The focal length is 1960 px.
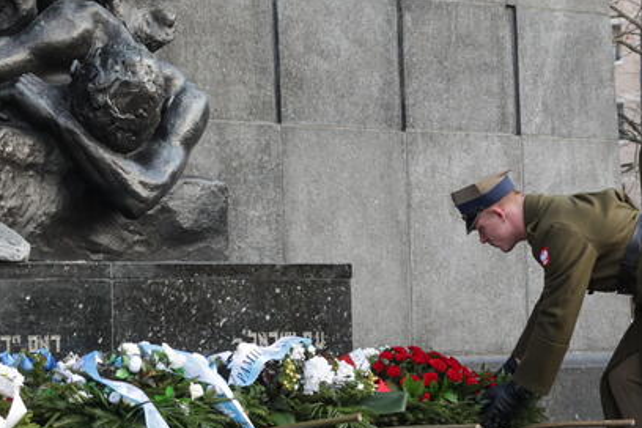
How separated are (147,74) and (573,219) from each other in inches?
92.1

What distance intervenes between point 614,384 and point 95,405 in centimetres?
229

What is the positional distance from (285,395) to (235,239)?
3493 millimetres

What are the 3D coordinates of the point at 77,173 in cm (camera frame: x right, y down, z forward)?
(-115, -19, 924)

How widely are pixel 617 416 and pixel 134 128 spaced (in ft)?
8.59

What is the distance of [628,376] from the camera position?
27.2 ft

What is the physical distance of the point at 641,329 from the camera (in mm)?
8187

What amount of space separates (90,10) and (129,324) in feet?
5.90

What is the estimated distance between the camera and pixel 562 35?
13.2 m

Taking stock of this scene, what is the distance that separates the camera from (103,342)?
8.64m

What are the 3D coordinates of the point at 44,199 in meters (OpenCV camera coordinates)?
(-1.29, -0.07, 9.10)

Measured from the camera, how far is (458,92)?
495 inches

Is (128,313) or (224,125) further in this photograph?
(224,125)

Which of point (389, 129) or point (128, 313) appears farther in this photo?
point (389, 129)

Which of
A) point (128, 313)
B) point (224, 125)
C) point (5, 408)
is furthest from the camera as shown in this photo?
point (224, 125)

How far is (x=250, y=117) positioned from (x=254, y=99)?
0.36 feet

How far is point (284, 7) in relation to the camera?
11.8 meters

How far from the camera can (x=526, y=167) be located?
12.9 meters

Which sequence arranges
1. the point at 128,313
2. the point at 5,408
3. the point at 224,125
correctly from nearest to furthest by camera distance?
the point at 5,408 → the point at 128,313 → the point at 224,125

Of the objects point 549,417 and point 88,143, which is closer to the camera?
point 88,143

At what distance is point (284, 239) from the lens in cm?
1173

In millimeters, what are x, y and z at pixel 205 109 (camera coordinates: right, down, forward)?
(-578, -523, 9774)

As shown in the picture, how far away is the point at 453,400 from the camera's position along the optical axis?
8.40 meters
